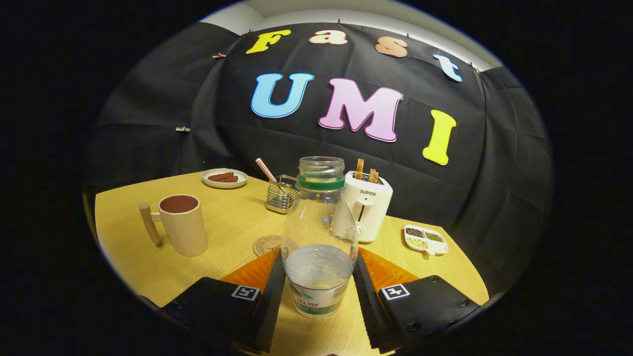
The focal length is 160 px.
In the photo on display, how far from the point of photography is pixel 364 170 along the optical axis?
665 mm

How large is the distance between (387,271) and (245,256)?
22.2 centimetres

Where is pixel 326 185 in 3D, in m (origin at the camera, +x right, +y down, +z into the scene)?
(0.003, 0.001, 0.096)

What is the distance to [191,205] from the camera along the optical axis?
22.2 centimetres

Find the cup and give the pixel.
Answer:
[182, 223]

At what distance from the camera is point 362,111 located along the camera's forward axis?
615 mm

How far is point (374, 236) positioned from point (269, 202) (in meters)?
0.295

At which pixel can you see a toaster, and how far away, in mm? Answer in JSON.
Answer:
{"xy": [364, 205], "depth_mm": 329}

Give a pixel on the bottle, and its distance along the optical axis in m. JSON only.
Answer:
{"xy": [319, 237], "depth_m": 0.098}

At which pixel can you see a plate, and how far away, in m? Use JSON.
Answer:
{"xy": [224, 178], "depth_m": 0.585}

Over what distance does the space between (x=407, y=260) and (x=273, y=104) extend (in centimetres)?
87.8

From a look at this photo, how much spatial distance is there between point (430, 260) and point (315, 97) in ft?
2.688

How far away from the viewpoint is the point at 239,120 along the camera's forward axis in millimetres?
745

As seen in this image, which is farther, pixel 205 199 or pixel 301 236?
pixel 205 199

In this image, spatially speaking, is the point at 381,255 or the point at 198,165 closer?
the point at 381,255

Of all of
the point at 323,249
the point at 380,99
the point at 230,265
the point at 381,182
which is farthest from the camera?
the point at 380,99

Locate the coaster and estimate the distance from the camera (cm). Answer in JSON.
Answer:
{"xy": [266, 245], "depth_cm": 26.5}

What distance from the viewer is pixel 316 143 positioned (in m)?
0.683

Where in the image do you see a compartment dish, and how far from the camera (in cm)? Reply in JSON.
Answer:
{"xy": [426, 239], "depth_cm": 37.8}

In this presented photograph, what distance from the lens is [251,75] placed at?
0.679m

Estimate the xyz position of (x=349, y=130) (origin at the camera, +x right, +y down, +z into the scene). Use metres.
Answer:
(0.121, -0.261, 0.644)

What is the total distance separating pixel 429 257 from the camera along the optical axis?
0.306 m

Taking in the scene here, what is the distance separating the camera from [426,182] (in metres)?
0.622
